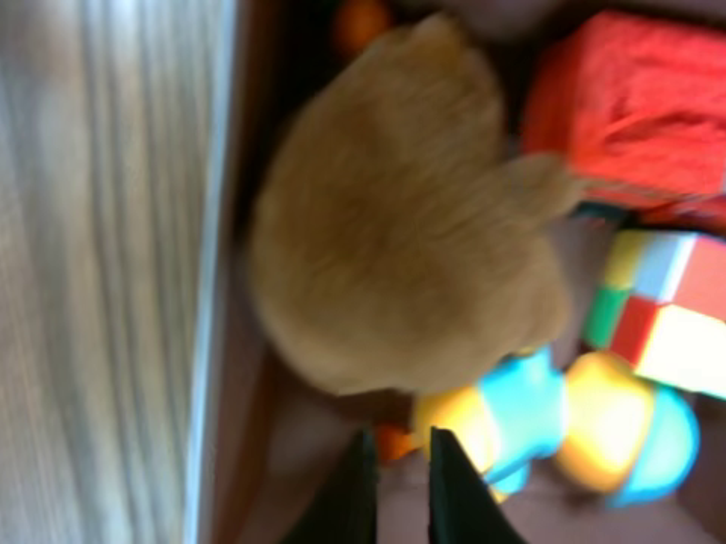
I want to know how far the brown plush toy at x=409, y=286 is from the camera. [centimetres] 11.6 centimeters
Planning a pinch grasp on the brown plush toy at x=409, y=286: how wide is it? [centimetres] 7.6 centimeters
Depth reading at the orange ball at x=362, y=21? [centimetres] 16.1 centimeters
